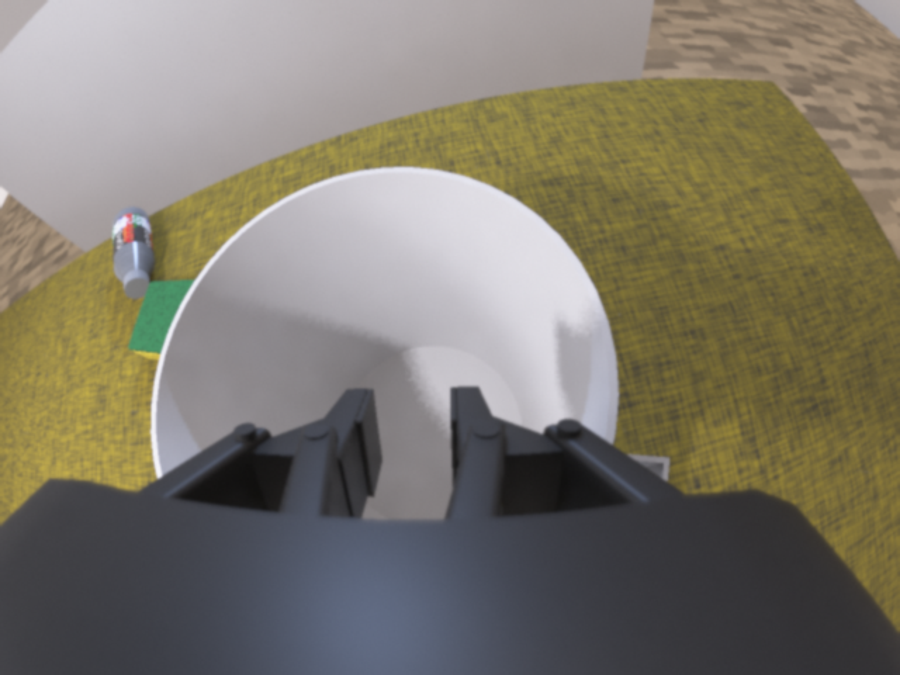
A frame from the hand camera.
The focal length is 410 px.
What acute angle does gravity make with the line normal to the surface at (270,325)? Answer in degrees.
approximately 80 deg
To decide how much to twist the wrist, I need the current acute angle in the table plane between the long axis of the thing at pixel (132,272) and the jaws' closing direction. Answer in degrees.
approximately 57 deg
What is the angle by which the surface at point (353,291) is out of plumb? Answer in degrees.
approximately 10 deg
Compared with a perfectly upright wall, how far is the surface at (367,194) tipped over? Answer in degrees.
approximately 8 deg
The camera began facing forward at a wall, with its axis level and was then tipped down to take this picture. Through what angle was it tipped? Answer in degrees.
approximately 67 deg
